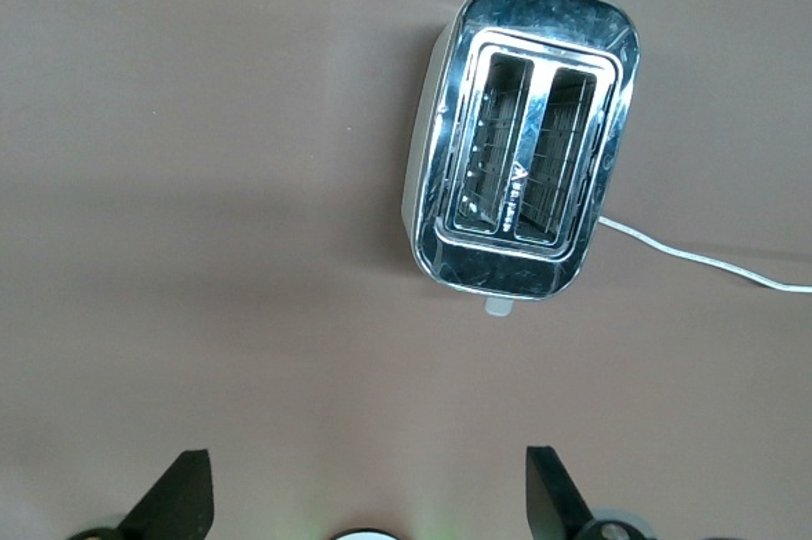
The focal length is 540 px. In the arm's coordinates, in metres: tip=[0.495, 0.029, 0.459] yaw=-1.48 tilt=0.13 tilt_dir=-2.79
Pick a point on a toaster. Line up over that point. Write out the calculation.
Toaster: at (525, 159)
Spot straight below the gripper: (376, 218)
Gap right in the picture ≈ 0.122 m
Gap up in the picture ≈ 0.075 m
Picture right, in the arm's axes = (cos(yaw), sin(yaw)) = (cos(-1.48), sin(-1.48)) = (0.091, -0.996)
Picture up, in the arm's axes = (-sin(yaw), cos(yaw)) = (0.996, 0.091)
Move = gap right × picture right + gap up × picture up = 0.122 × (0.091, -0.996) + 0.075 × (0.996, 0.091) = (0.086, -0.115) m
Target = tip + move = (0.495, 0.029) + (0.086, -0.115) = (0.581, -0.086) m
Distance to move = √(0.086² + (-0.115)²) = 0.144 m
Lined up before moving (within 0.02 m)? 0.144 ≥ 0.02, so no
